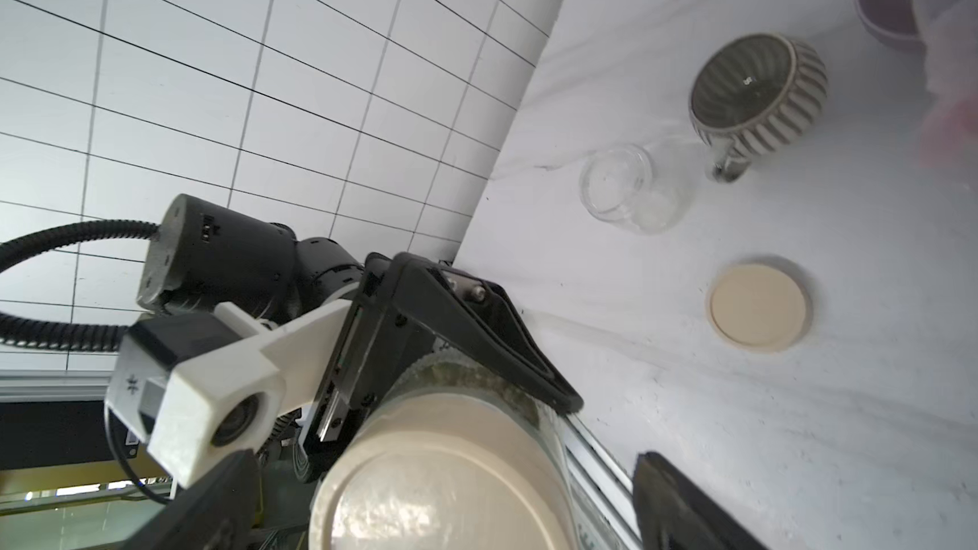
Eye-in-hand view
**Left or right of the claw is the beige lid located at (757, 303)?**
Right.

**At what distance from the camera does the beige lid located at (757, 303) appear?**
Around 36.8 cm.

